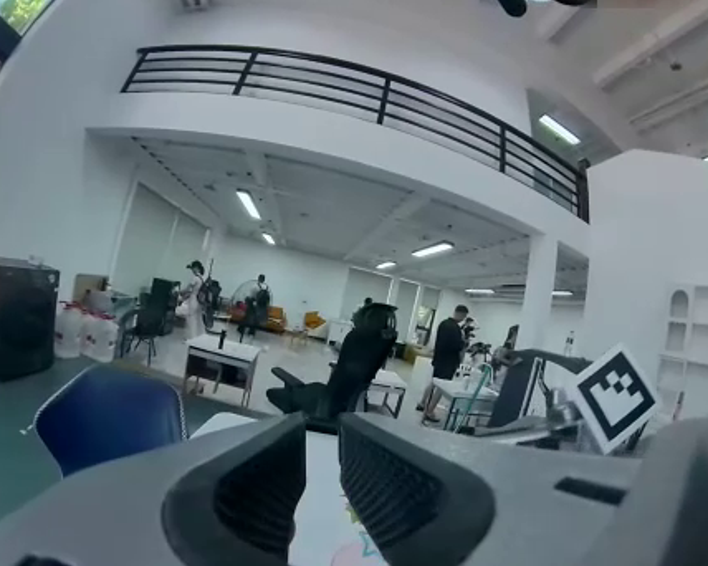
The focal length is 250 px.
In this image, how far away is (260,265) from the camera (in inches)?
182.78

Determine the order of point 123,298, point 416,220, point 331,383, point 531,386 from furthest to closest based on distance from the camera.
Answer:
point 416,220, point 123,298, point 531,386, point 331,383

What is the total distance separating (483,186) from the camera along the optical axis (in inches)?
90.40

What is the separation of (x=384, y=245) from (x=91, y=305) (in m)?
4.71

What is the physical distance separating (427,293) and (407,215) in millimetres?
2091

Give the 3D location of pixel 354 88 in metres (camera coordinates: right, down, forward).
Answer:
(0.066, -2.030, 2.268)

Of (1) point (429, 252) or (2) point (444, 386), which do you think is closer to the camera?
(2) point (444, 386)

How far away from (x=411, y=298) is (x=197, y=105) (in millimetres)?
4581

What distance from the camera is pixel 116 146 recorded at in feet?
6.63

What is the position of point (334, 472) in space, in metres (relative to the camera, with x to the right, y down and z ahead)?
(-0.031, 0.428, 0.478)

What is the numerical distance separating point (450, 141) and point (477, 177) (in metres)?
0.56

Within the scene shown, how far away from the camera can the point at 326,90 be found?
2.21 m

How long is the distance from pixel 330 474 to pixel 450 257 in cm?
474.5

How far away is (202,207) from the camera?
439.9 centimetres

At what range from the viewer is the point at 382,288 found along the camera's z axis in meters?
5.06

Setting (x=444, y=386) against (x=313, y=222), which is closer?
(x=444, y=386)

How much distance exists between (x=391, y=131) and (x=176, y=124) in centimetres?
198.3

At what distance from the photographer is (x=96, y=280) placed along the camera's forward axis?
2.17 meters

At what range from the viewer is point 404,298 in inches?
196.41

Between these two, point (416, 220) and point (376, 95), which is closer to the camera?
point (376, 95)

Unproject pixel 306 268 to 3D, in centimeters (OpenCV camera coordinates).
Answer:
(-91.6, -28.1, 480.7)

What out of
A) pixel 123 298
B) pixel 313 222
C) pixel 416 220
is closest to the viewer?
pixel 123 298

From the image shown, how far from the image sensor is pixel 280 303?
474.6 centimetres
